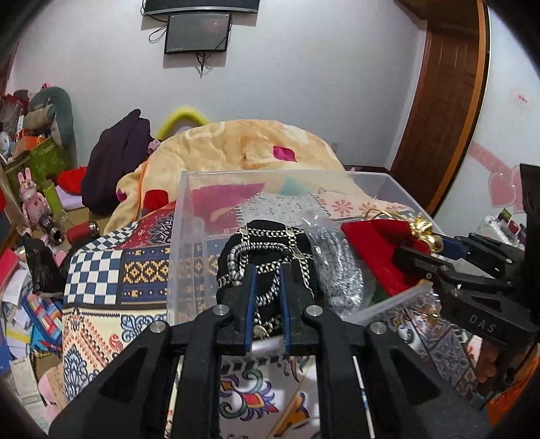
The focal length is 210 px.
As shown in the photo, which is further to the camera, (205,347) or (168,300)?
(168,300)

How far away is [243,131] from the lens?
2.279 feet

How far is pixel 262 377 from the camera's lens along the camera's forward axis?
127 millimetres

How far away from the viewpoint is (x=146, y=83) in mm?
977

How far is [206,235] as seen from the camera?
8.88 inches

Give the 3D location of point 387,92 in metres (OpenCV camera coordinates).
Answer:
(1.177, -1.253, 1.549)

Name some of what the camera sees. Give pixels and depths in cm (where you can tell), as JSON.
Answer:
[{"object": "red velvet pouch", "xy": [374, 243], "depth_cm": 15.2}, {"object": "dark purple garment", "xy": [114, 158], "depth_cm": 53.8}, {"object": "gold ribbon bow", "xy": [424, 232], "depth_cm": 15.1}, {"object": "clear plastic box", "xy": [270, 173]}, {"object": "wooden door", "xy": [448, 101]}, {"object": "peach blanket", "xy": [257, 145], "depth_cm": 68.7}]

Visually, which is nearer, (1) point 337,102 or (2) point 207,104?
(2) point 207,104

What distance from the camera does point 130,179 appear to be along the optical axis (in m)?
0.516

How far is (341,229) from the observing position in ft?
0.565

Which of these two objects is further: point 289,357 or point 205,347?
point 289,357

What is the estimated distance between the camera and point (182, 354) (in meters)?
0.061

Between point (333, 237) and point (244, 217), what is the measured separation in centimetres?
10.4

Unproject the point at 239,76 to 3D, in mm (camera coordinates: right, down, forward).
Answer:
(-212, -970, 1178)

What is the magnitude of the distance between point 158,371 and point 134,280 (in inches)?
6.52

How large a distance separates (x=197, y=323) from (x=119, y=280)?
166mm

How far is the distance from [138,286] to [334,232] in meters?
0.194

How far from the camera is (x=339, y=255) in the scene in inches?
5.97
